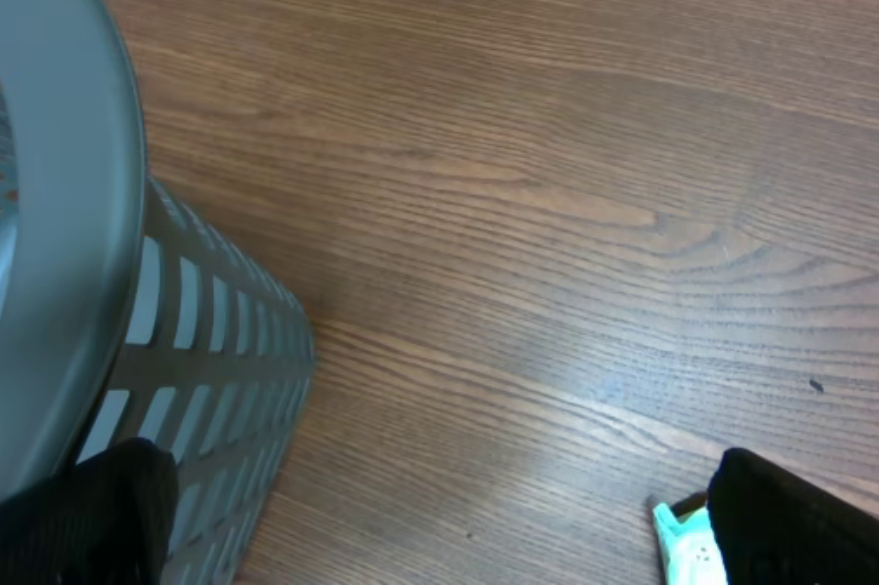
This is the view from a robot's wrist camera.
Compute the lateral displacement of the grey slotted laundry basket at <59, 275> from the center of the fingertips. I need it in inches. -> left by 2.2 inches
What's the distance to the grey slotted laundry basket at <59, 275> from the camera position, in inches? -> roughly 3.3 inches
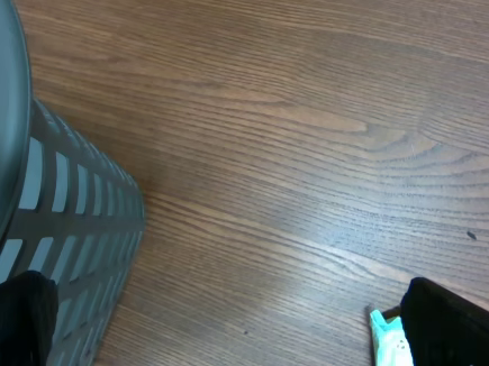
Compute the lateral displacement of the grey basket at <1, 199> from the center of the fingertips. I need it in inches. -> left by 1.9 inches
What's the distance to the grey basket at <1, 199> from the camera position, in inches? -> roughly 3.1 inches
